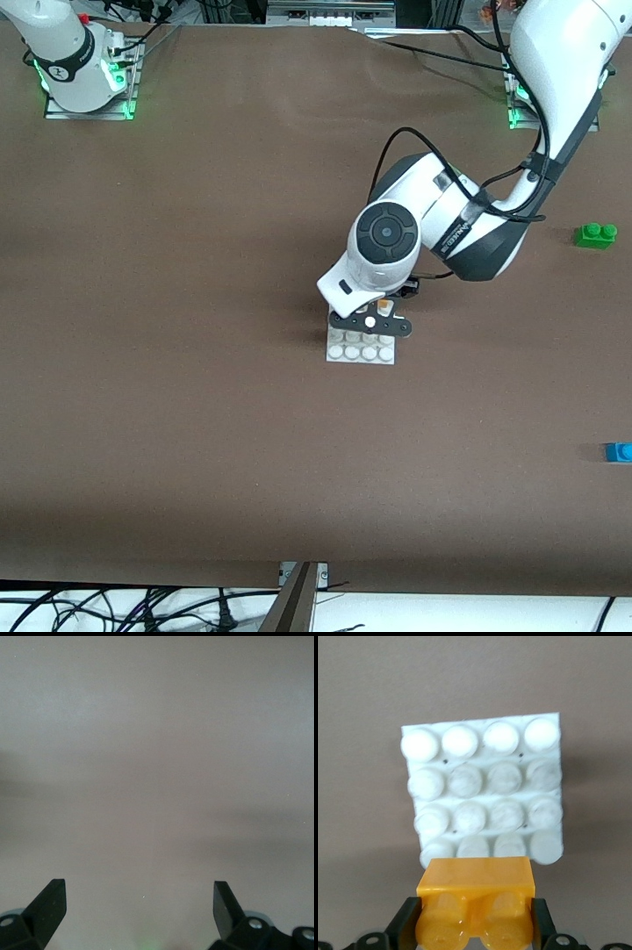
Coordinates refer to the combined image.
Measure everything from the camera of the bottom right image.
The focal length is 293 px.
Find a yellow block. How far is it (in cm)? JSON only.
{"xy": [475, 902], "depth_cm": 15.2}
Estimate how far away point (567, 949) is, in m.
0.108
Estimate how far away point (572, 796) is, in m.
0.259
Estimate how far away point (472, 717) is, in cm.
24.0
